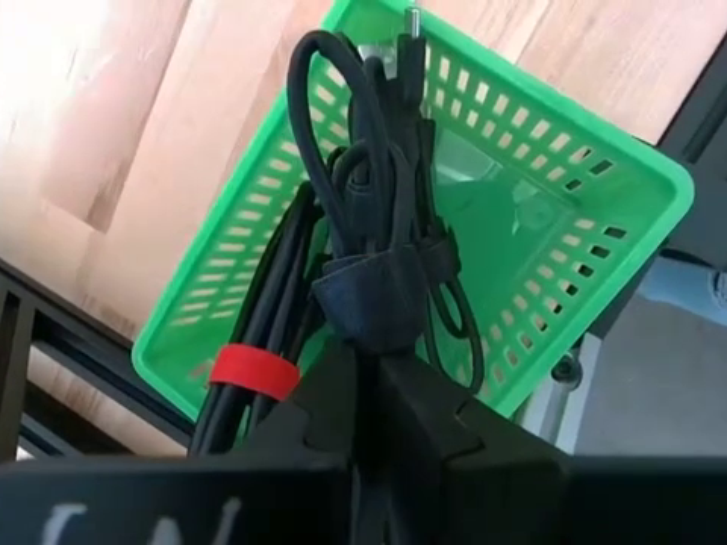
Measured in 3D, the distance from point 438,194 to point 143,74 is 150 mm.
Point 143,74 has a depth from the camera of 224 mm.
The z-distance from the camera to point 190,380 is 184 mm.
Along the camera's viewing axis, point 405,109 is 140 mm out.
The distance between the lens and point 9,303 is 223 mm.
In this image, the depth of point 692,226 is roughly 189 mm.
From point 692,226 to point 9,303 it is 296 mm.
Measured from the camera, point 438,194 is 202 mm away.
